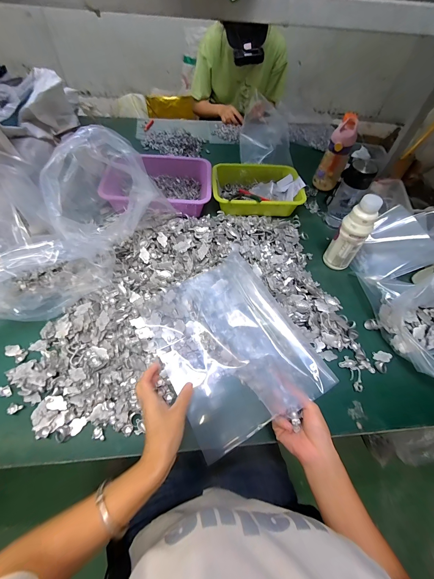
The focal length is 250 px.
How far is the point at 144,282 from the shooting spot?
0.544m

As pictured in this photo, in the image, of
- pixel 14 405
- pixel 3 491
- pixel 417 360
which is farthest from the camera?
pixel 3 491

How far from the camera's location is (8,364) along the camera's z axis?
0.468 metres

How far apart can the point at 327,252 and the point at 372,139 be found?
2120 mm

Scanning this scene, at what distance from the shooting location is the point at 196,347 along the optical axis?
0.485 m

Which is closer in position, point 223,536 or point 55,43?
point 223,536

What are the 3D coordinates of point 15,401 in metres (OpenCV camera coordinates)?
(-0.349, 0.193, 0.435)

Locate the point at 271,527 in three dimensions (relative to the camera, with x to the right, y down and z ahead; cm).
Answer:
(5.3, 23.0, 24.3)

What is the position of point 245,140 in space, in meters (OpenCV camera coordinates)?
(0.100, -0.530, 0.897)

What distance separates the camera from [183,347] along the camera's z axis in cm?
48.3

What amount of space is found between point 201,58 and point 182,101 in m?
0.413

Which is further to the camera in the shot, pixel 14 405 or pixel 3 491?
pixel 3 491

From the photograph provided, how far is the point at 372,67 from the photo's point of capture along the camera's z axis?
1.569m

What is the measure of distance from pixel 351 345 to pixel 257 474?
32.2 cm

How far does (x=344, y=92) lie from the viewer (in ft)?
5.887

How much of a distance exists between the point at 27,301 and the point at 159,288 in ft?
0.792

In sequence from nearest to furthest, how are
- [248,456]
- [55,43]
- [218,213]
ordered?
[248,456] < [218,213] < [55,43]

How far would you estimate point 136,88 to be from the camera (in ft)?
5.830

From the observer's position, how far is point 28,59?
1.578 metres

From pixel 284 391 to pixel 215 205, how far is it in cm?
54.2

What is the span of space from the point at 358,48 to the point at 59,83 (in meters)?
1.739

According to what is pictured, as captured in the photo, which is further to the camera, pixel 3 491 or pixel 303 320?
pixel 3 491

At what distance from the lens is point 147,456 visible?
0.315 metres
